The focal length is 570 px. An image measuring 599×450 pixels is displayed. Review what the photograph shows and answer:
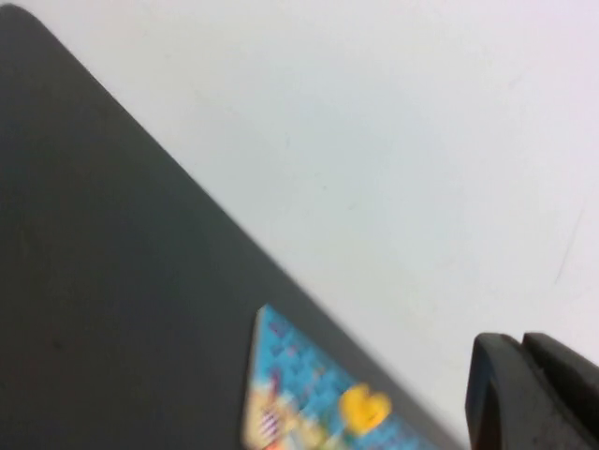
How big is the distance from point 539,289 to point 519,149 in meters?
0.183

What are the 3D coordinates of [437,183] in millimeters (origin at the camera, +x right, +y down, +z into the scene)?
(151, -51, 630)

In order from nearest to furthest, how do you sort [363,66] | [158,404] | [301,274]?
[158,404], [363,66], [301,274]

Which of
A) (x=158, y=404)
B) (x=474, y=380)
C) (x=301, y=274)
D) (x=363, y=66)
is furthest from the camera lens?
(x=301, y=274)

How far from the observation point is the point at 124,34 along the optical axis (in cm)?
57.9

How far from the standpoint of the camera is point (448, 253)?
0.671m

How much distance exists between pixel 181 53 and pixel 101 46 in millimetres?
81

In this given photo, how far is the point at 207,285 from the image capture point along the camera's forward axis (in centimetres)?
51.9

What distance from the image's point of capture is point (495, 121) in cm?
59.0

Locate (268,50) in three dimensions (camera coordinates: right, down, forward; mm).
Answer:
(-33, -182, 579)

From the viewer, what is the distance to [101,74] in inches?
23.47

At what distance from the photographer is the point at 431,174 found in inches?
24.64

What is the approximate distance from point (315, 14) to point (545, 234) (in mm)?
349

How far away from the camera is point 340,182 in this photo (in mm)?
639

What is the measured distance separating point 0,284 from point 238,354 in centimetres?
21.2

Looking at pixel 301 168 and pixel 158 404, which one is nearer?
pixel 158 404

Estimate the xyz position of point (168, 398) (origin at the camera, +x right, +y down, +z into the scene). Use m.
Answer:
(-0.093, 0.118, 0.398)

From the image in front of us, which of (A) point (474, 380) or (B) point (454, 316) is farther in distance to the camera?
(B) point (454, 316)

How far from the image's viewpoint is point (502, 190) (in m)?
0.626

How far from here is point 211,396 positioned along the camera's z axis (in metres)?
0.435

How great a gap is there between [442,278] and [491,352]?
60.2 cm

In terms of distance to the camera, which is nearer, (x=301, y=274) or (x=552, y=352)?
(x=552, y=352)

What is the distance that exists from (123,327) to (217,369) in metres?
0.092
